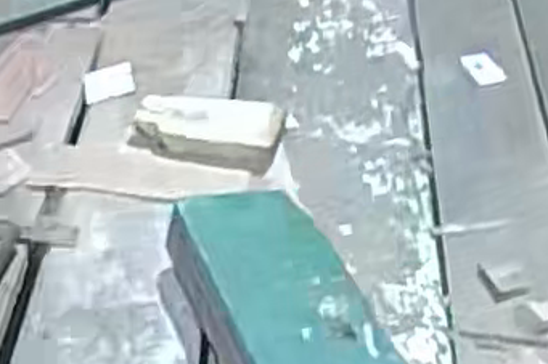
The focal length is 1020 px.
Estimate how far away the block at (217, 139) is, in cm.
91.5
